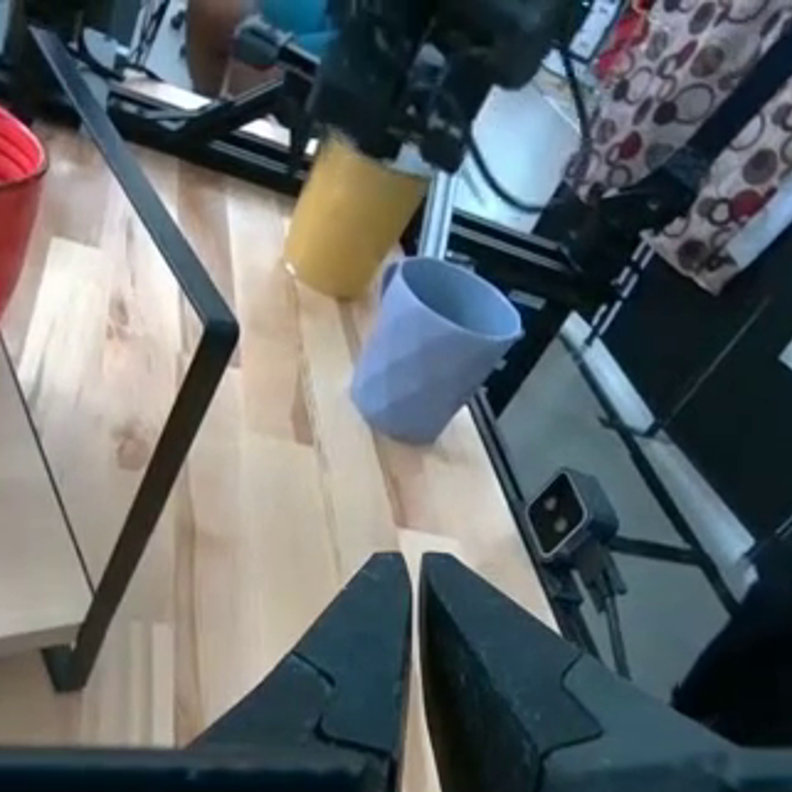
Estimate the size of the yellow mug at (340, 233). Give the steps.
Physical size ≈ 11.3 cm
Edge pixels: (315, 287), (376, 161)
Size in the image = √((376 − 315)² + (287 − 161)²) = 140 px
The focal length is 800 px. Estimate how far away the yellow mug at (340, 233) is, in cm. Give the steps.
Depth = focal length × physical size / size in the image = 800 × 11.3 / 140 = 64.6 cm
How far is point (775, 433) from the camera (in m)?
2.289
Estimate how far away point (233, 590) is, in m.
0.387
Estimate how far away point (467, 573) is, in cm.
9.6
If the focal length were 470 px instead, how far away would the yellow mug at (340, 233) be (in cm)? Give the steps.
Depth = focal length × physical size / size in the image = 470 × 11.3 / 140 = 37.9 cm
